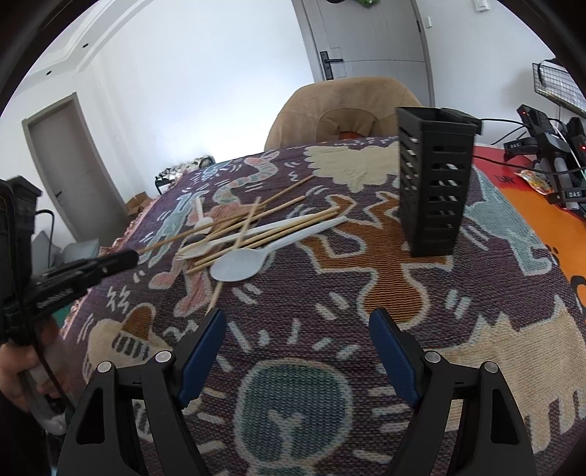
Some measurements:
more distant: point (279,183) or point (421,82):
point (421,82)
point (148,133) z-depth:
165.5 centimetres
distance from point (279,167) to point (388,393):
41.4 centimetres
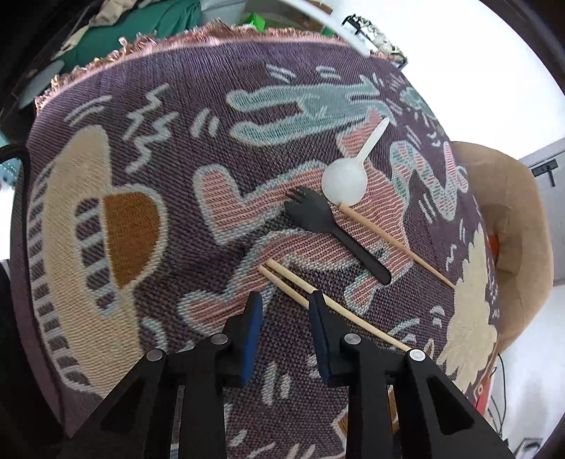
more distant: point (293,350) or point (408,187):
point (408,187)
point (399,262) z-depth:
17.9 centimetres
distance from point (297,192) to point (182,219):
8.1 centimetres
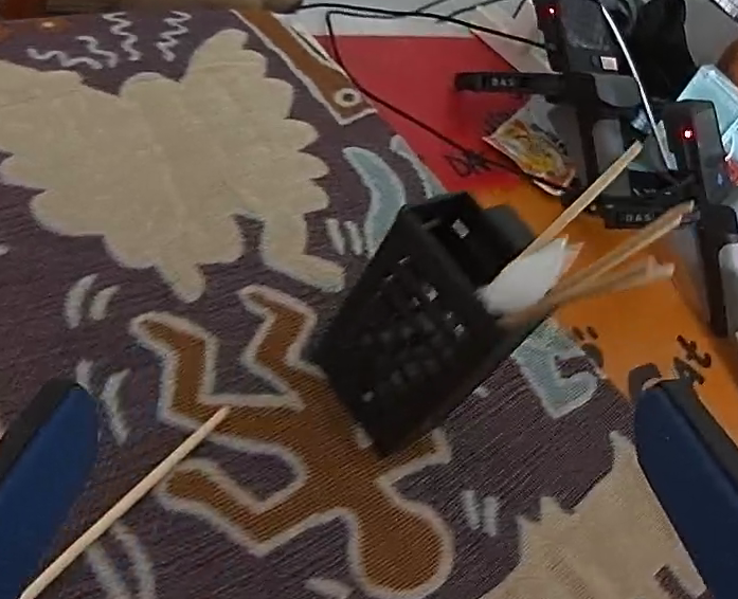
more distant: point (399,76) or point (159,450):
point (399,76)
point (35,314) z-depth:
30.8 centimetres
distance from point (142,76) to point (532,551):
41.7 centimetres
